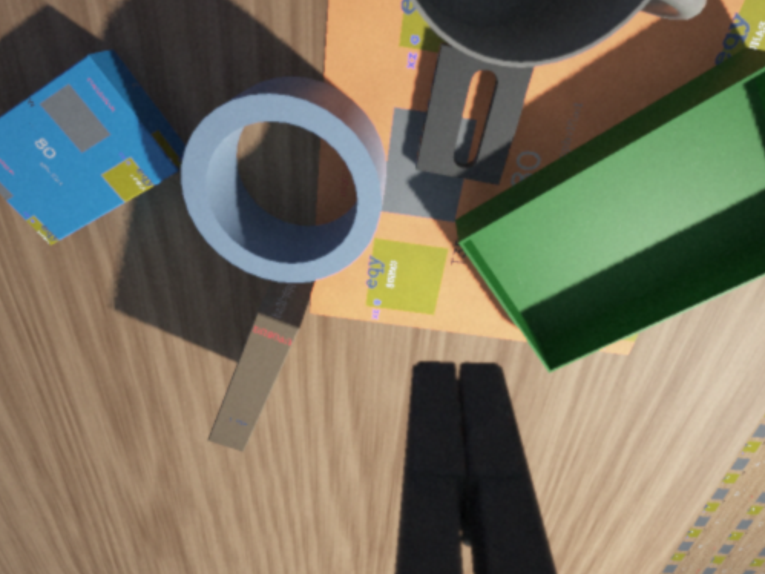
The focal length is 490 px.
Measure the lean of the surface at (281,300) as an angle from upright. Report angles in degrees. 0
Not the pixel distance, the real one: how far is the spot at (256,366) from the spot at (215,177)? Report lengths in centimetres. 10
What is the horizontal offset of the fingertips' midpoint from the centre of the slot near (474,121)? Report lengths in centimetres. 3
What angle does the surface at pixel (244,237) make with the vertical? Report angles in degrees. 1
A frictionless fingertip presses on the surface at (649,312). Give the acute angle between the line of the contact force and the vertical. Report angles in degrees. 90
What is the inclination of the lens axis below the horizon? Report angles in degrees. 58
